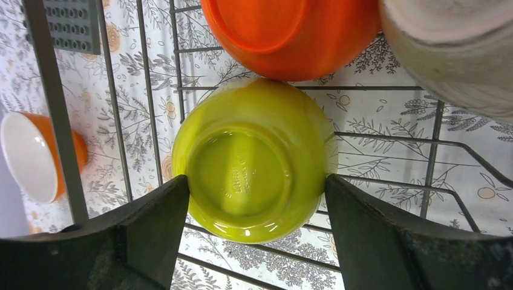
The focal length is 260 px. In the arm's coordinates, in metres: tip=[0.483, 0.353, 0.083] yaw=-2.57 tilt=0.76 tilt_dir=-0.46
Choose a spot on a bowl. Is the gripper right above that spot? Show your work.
Bowl: pixel (255, 150)
Where the gripper would land: (257, 180)
Offset right in the image: about 0.007 m
Offset up in the image: about 0.023 m
Image right, in the arm's axes = (cos(yaw), sin(yaw)) = (cos(-2.57), sin(-2.57)) = (-0.841, -0.541)
Image up, in the arm's axes = (-sin(yaw), cos(yaw)) = (0.541, -0.841)
Move = offset right * image right + offset up * image up = 0.007 * (-0.841, -0.541) + 0.023 * (0.541, -0.841) = (0.007, -0.023) m
Target = tip + move = (0.483, 0.353) + (0.007, -0.023) = (0.490, 0.330) m
Length of the move = sqrt(0.007^2 + (-0.023)^2) = 0.024 m
Lined up (within 0.02 m)? 0.024 >= 0.02, so no
